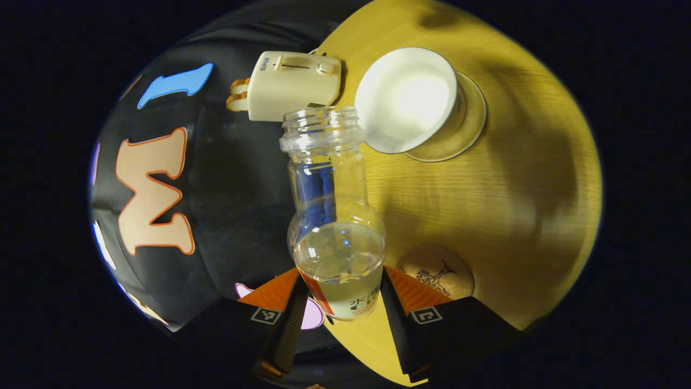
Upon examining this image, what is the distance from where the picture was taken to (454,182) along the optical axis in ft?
0.38

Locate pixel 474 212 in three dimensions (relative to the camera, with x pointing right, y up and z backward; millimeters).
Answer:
(94, -13, -101)

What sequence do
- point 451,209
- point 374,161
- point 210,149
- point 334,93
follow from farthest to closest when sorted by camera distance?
point 210,149, point 334,93, point 374,161, point 451,209

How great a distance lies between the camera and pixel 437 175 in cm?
13.0

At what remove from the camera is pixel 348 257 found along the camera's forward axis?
0.09m

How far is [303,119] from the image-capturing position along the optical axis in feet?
0.22

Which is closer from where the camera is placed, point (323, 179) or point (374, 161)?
point (323, 179)

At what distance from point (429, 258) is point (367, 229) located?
8.3cm

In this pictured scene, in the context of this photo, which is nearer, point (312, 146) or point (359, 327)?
point (312, 146)

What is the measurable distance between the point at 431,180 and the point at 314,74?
248mm

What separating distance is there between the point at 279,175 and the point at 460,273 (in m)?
0.46

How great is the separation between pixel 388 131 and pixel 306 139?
0.214 feet

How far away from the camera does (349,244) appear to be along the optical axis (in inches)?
3.38

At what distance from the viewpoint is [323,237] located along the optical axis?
8.5 centimetres

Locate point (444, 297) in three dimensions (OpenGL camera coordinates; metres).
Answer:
(0.060, -0.069, -0.075)

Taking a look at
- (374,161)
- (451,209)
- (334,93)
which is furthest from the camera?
(334,93)

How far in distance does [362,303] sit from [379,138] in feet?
0.43

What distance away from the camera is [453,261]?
0.350 ft

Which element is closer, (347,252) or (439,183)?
(347,252)

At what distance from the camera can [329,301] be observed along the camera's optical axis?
0.10 m

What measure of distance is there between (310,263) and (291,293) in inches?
1.27

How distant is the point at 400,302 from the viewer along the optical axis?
0.08 metres

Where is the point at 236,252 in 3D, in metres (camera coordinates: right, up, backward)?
(-0.301, -0.174, -0.387)
